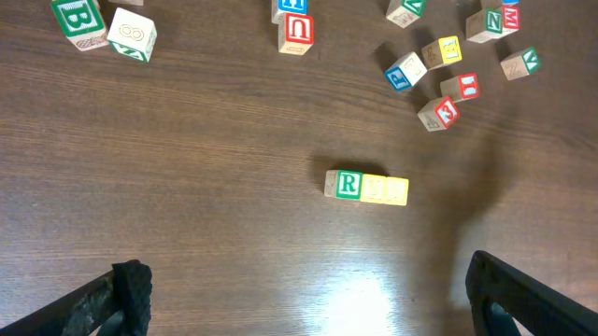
Operator: Am I, at my fingertips, closer than 20 cm to the green block at column 349, row 181? (yes/no)
Robot: no
Operator: In the gripper frame, where vertically is the pale wooden block at column 295, row 28 compared with the gripper's line of pointing? (Unit: centimetres)
Robot: up: 6.5 cm
Operator: What's the vertical misalignment between the gripper heading and the blue-edged block at column 395, row 76, seen in the wrist cam? (Unit: centimetres)
Robot: up: 1.2 cm
Operator: What forward advance puts the fingertips level with the pale wooden block at column 295, row 28? (Unit: centimetres)
Robot: 26.9 cm
Operator: Quick one: is the blue-edged block at column 395, row 76 leftward of the tool tip? (yes/no)
Robot: no
Operator: In the left-right direction, how far is the pale wooden block at column 295, row 28 from the fingers? (Unit: centimetres)
Robot: left: 0.3 cm
